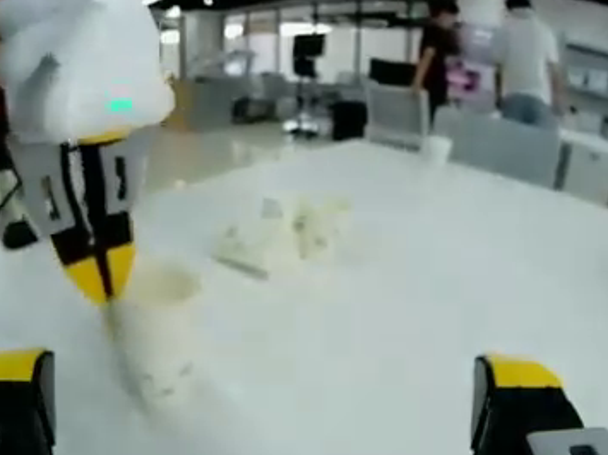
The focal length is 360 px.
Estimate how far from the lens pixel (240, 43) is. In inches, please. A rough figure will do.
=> Estimated at 218 inches.
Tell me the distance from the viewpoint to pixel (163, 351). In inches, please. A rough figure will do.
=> About 9 inches from the camera.
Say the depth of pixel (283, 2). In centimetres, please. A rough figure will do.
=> Estimated at 528 centimetres.
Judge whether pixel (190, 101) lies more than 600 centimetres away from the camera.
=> No.
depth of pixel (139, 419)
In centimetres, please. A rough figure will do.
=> Roughly 25 centimetres from the viewpoint.
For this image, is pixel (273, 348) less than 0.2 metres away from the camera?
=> No.
